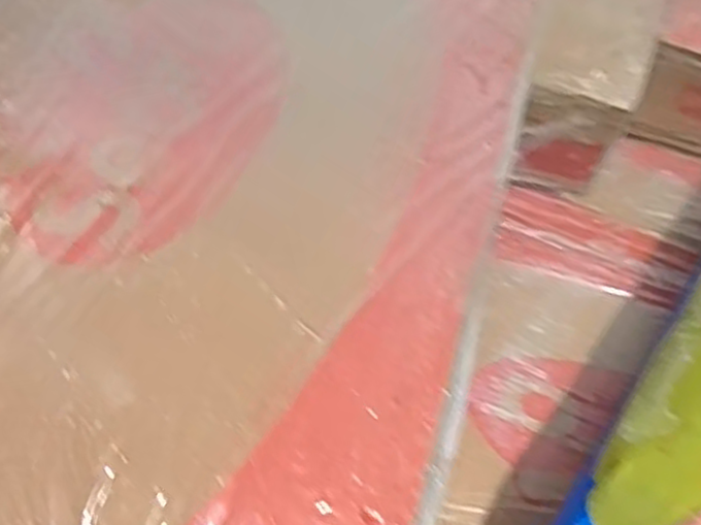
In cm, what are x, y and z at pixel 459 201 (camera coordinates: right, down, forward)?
(5.8, -3.1, 45.7)

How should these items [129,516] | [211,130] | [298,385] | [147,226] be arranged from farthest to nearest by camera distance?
1. [211,130]
2. [147,226]
3. [298,385]
4. [129,516]

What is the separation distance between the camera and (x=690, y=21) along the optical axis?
0.82 m

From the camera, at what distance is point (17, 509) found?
29.9 cm

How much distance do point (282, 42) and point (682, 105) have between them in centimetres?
48.5

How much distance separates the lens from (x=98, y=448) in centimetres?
31.5

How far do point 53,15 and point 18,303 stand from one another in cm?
26.9

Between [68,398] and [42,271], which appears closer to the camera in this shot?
[68,398]

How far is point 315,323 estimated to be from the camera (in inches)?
14.94

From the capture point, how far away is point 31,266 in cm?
37.6

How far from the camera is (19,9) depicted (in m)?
0.55

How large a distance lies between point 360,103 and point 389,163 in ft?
0.18

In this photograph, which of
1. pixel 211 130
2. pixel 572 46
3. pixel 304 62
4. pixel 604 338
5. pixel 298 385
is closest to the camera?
pixel 298 385

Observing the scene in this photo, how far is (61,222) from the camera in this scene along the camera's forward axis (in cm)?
40.0

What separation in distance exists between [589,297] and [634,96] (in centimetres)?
19.6

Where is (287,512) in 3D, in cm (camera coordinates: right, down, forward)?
(-2.8, 10.9, 31.3)

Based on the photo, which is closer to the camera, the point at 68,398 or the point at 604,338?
the point at 68,398

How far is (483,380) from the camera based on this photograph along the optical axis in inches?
20.83

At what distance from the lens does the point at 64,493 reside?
303 mm

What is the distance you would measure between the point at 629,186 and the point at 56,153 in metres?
0.57

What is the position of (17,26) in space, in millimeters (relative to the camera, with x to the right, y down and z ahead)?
(-236, -163, 525)

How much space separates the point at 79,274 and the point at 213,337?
0.08 m

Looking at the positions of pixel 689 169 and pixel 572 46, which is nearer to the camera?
pixel 572 46
